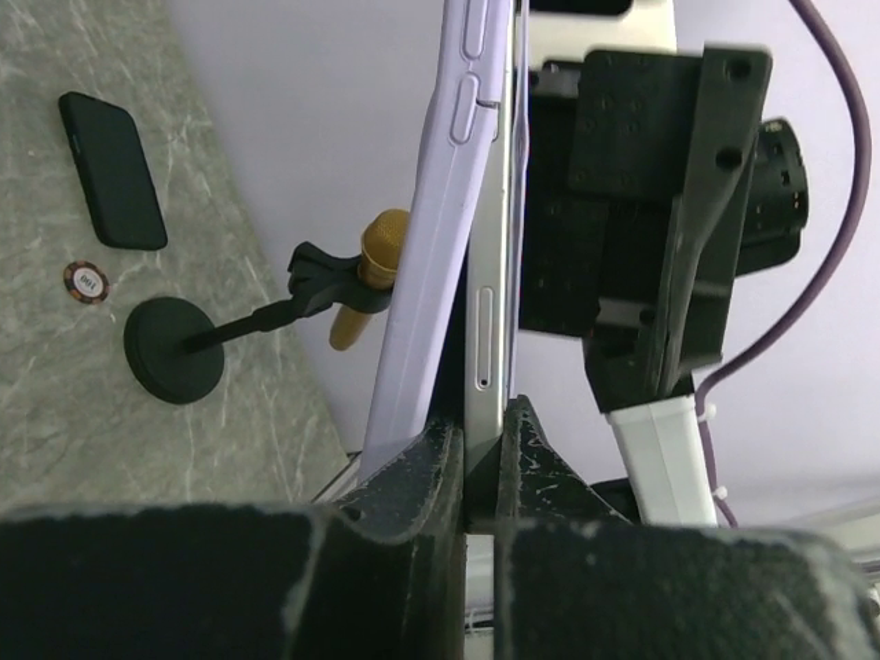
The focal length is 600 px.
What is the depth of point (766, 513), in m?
0.851
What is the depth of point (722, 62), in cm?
18.5
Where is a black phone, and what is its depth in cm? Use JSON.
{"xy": [99, 123], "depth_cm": 57.4}
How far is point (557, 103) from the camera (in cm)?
21.5
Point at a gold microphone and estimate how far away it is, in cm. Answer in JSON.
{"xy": [382, 239], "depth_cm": 46.2}
